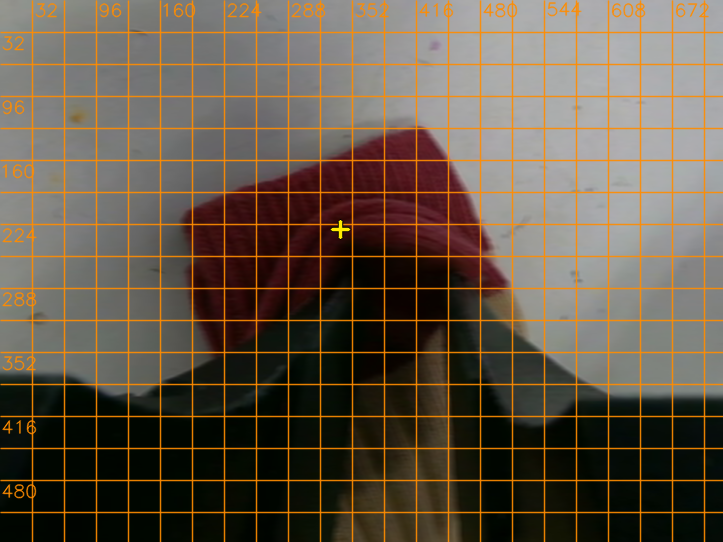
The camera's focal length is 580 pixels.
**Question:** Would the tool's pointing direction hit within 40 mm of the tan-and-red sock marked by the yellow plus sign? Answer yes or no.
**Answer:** Yes

